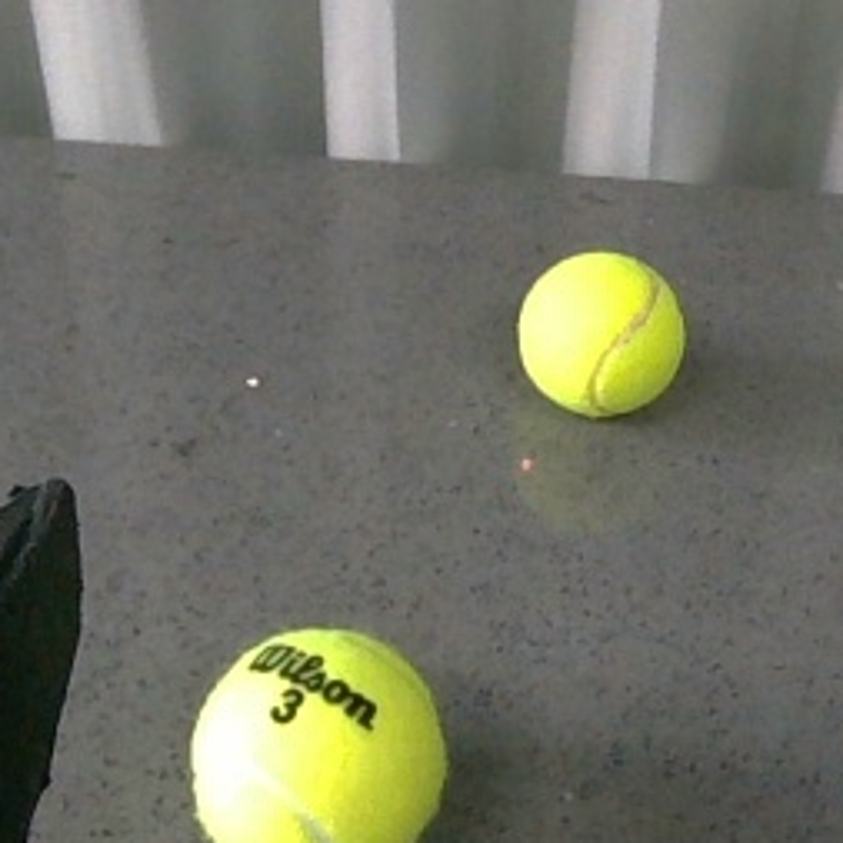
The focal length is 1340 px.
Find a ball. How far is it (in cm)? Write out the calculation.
Position in the image: (318, 754)
Opposite edges: (191, 763), (444, 763)
Size in pixels = 444 - 191 = 253 px
Real size ≈ 6.7 cm
Distance from the camera = focal length × real size / size in pixels = 1340 × 6.7 / 253 = 35.5 cm
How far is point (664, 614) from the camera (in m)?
0.459
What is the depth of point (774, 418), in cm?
55.6
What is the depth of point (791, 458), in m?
0.535
